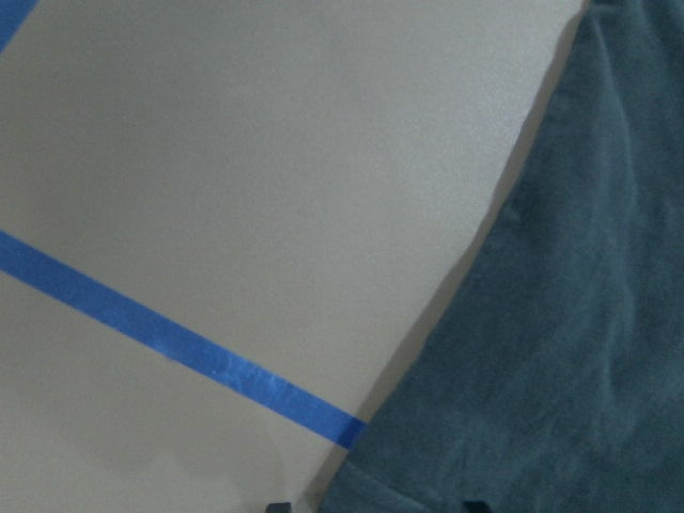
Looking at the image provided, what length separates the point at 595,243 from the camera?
7.10 inches

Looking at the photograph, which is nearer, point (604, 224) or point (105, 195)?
point (105, 195)

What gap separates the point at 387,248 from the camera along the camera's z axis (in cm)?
16.7

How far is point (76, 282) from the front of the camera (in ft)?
0.48

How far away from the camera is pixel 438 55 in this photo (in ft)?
0.57

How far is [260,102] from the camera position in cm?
16.1

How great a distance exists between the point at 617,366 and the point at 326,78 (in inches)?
5.75

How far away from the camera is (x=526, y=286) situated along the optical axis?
174 mm

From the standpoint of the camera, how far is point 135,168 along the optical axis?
152 mm

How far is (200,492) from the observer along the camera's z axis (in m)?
0.15

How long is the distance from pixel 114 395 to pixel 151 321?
0.080 ft

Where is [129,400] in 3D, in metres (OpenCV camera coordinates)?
(-0.064, 0.042, 0.149)

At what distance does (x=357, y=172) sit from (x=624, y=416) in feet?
0.43

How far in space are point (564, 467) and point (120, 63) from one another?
0.20 meters

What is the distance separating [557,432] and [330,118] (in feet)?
0.44

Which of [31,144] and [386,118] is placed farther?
[386,118]

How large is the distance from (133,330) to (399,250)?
0.288ft

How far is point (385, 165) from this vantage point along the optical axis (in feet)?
0.55

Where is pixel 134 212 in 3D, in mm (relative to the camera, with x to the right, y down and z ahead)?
(-64, -14, 152)

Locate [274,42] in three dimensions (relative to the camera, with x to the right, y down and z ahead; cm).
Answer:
(-2.2, -7.1, 16.3)

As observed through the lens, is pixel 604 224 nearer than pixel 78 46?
No
